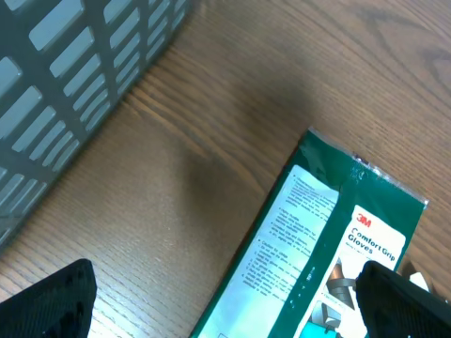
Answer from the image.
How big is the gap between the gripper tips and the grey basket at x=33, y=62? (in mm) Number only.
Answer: 107
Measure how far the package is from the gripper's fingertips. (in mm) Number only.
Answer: 214
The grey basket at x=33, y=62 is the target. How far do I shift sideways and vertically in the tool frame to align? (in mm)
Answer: 73 left, then 58 up
